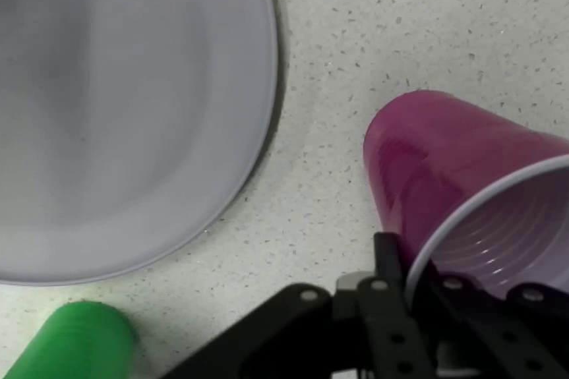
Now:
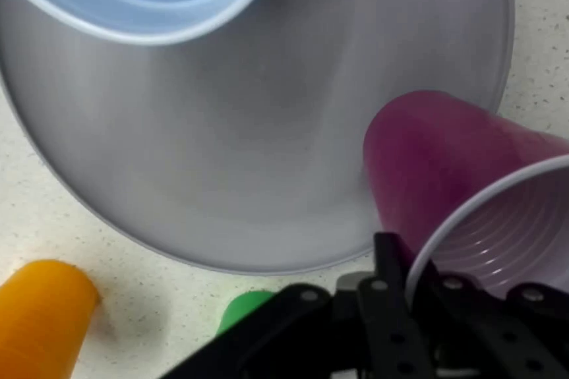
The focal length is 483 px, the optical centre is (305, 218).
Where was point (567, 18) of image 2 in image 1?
out of view
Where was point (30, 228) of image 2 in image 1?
out of view
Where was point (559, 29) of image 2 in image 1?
out of view
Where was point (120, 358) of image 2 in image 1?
out of view
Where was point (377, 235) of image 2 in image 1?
on the gripper
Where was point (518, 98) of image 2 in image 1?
[304, 47]
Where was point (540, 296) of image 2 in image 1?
on the gripper
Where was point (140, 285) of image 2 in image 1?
out of view
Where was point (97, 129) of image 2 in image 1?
out of view
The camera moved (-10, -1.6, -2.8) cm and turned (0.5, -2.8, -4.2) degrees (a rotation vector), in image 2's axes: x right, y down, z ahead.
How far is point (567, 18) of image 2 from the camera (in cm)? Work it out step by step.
Same point in image 1: out of view, so can't triangulate
Estimated depth: about 24.7 cm
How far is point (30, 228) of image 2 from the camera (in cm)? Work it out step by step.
Same point in image 1: out of view, so can't triangulate
Estimated depth: about 31.3 cm
